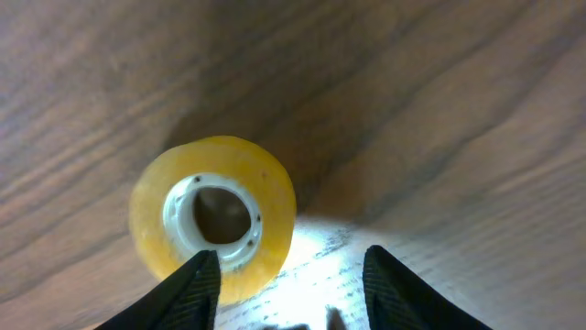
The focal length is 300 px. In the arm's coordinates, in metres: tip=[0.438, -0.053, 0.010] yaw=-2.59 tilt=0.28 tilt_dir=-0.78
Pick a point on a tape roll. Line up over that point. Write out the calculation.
Tape roll: at (222, 161)
Going straight down, the gripper lands at: (291, 264)
Gap right in the picture ≈ -0.022 m
Gap up in the picture ≈ 0.035 m
Picture right, in the arm's axes = (cos(yaw), sin(yaw)) = (cos(-2.59), sin(-2.59)) = (-0.852, -0.524)
Picture up, in the arm's axes = (-sin(yaw), cos(yaw)) = (0.524, -0.852)
Move = gap right × picture right + gap up × picture up = -0.022 × (-0.852, -0.524) + 0.035 × (0.524, -0.852) = (0.037, -0.018) m
Goal = tip + move = (0.438, -0.053) + (0.037, -0.018) = (0.475, -0.071) m
Length of the move = √(0.037² + (-0.018)²) = 0.041 m
Lined up to begin with (within 0.02 m)? 0.041 ≥ 0.02, so no
